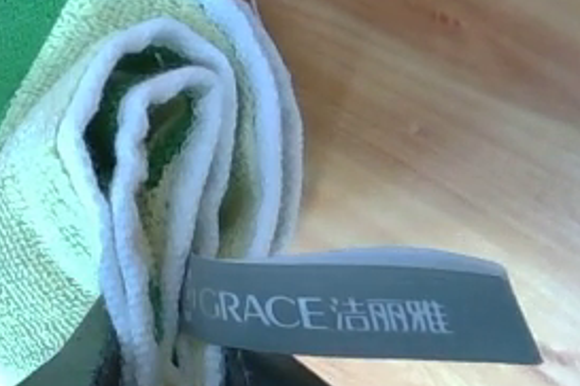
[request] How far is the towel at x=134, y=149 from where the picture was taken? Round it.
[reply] ~12 cm
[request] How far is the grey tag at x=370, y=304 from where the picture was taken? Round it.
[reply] ~11 cm
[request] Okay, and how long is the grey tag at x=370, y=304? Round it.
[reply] ~4 cm
